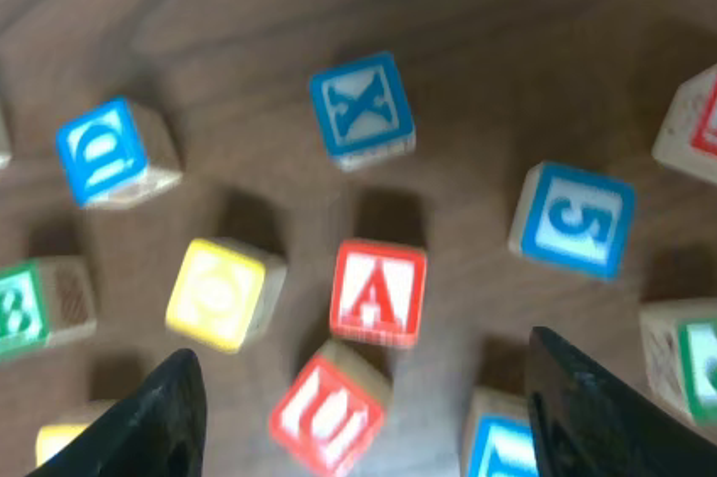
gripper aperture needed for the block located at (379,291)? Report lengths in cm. around 3.0 centimetres
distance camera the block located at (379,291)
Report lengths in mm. around 181 millimetres
